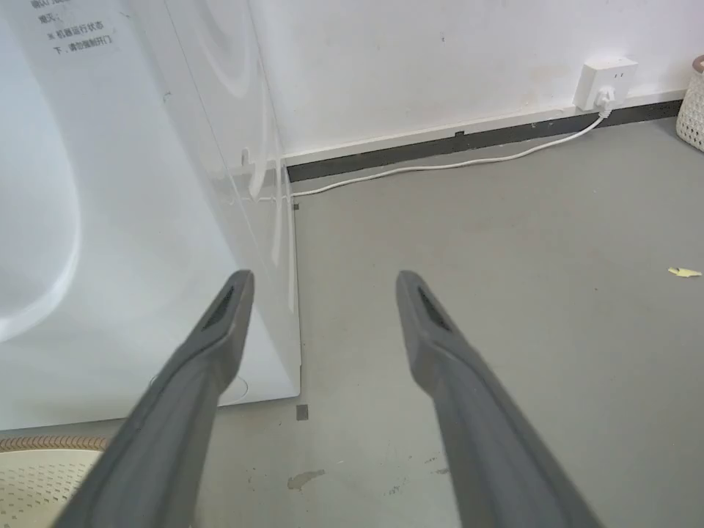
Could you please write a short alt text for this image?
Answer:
A gripper's two dark fingers reach out near a glossy white appliance in a room with a white wall.
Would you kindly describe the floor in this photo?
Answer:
It is a plain grey floor with a few marks on it.
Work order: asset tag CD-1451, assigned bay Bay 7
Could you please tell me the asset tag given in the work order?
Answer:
CD-1451
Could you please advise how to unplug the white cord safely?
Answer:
Grip the plug, not the cord.
At what distance from the camera does the washing machine at 127,221 appear?
Answer:
roughly 22.7 cm
